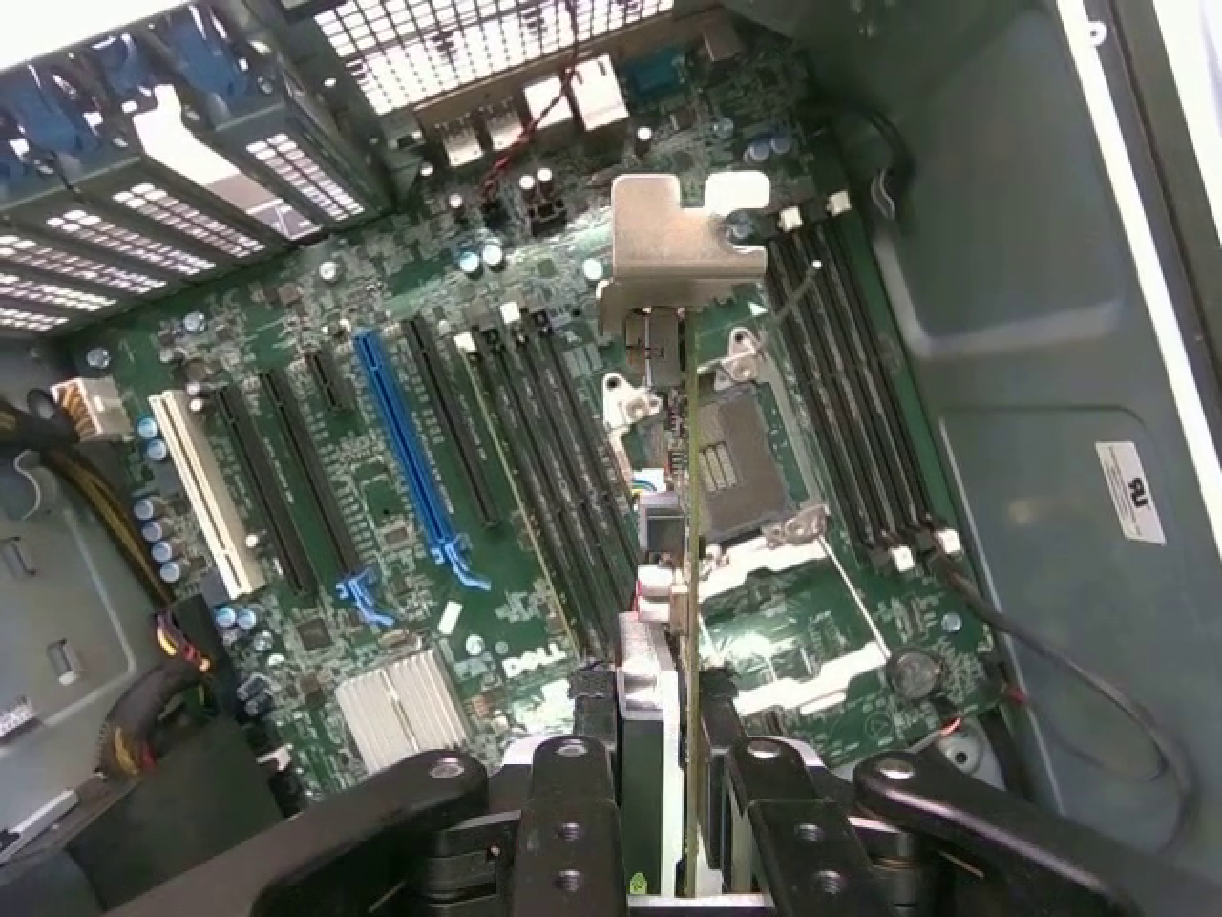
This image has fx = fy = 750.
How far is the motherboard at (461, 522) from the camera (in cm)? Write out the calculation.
Physical span ≈ 30.6 cm
Edge pixels: (214, 619), (901, 352)
Apparent span = √((901 − 214)² + (619 − 352)²) = 737 px
Depth = focal length × physical span / apparent span = 750 × 30.6 / 737 = 31.1 cm
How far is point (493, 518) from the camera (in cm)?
30.4
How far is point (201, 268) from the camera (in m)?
0.28
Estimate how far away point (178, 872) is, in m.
0.23
